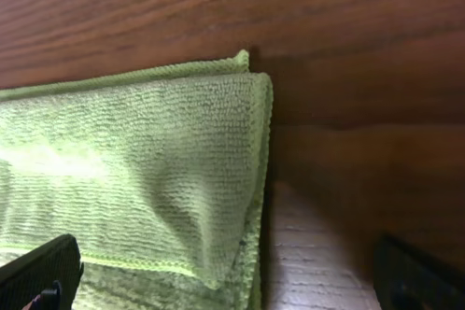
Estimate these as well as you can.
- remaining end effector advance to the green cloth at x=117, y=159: 4 cm.
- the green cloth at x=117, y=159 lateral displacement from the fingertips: 4 cm to the left.
